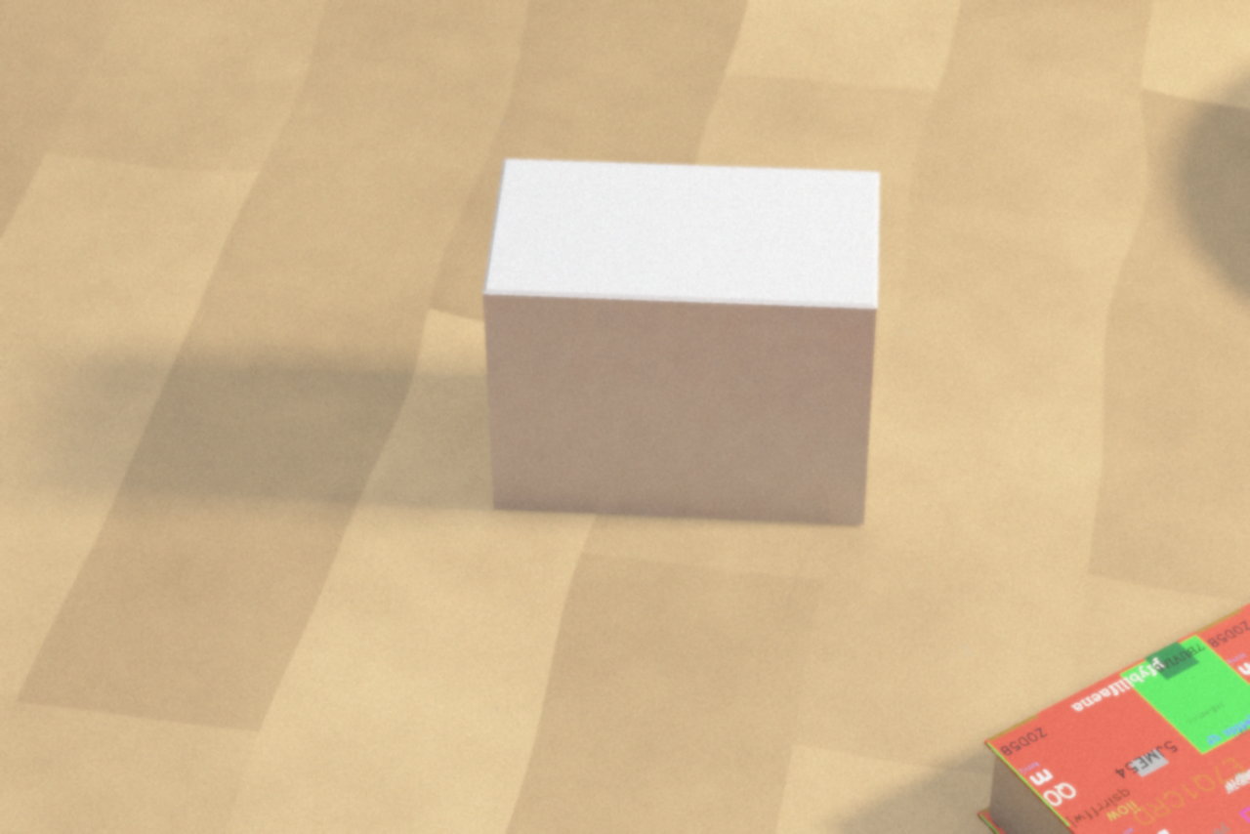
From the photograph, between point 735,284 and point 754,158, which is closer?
point 735,284

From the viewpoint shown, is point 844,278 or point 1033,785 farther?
point 844,278

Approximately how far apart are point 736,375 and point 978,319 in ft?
0.343

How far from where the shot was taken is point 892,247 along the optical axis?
2.651 ft

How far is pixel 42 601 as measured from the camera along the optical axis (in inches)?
28.27

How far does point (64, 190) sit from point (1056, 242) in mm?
256

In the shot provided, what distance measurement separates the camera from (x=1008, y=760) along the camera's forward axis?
0.649 meters

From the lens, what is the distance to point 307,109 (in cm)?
85.3

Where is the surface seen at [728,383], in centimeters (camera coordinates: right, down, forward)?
(2.3, -0.7, 70.6)

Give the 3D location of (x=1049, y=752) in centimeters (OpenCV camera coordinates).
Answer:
(8.7, 6.8, 65.1)

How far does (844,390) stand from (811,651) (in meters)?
0.058

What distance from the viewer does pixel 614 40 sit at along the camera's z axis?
0.875 metres

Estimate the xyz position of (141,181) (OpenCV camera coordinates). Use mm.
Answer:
(-126, -61, 831)

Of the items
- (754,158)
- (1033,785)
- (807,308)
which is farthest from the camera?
(754,158)

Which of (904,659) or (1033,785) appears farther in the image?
(904,659)

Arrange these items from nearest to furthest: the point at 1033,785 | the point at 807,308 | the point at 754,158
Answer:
1. the point at 1033,785
2. the point at 807,308
3. the point at 754,158

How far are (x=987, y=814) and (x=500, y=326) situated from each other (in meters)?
0.149

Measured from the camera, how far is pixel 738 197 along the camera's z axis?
0.716 metres

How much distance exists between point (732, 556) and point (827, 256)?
7.5cm

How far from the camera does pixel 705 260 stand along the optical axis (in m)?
0.700

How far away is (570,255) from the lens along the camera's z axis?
70.2 centimetres

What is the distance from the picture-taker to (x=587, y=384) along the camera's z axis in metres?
0.709

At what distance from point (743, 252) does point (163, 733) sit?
0.539 feet
